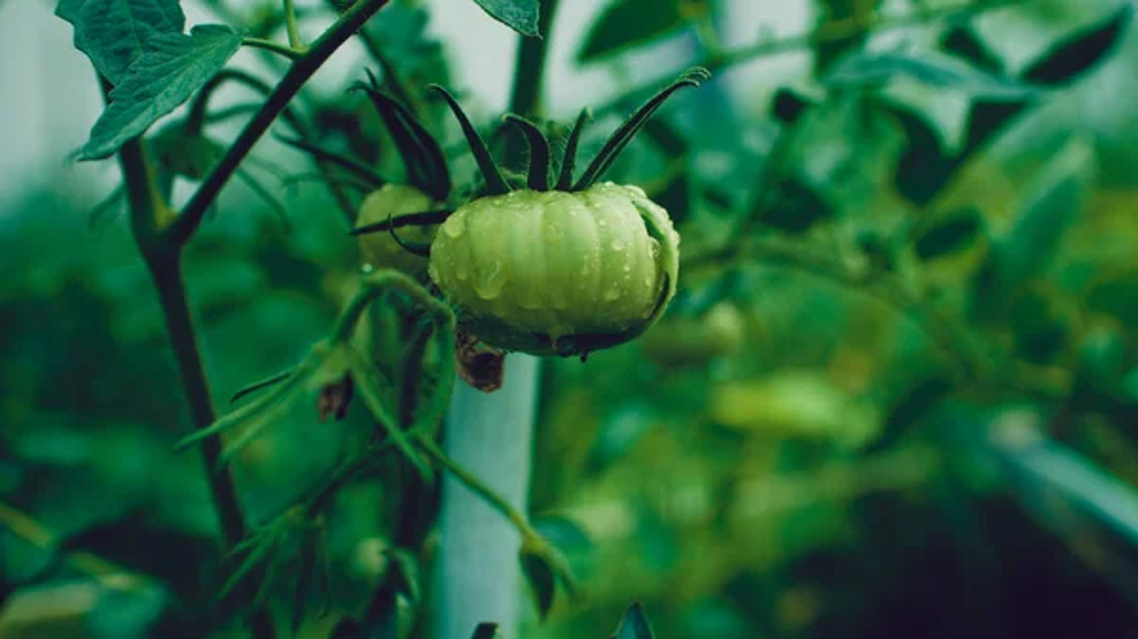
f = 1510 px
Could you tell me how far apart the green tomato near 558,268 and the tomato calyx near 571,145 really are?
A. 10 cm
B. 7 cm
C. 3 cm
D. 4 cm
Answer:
C. 3 cm
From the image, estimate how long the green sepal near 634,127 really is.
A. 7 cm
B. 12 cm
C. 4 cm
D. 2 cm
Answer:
C. 4 cm
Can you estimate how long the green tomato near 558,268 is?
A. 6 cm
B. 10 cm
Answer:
A. 6 cm
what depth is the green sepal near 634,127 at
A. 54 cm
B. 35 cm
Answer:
B. 35 cm
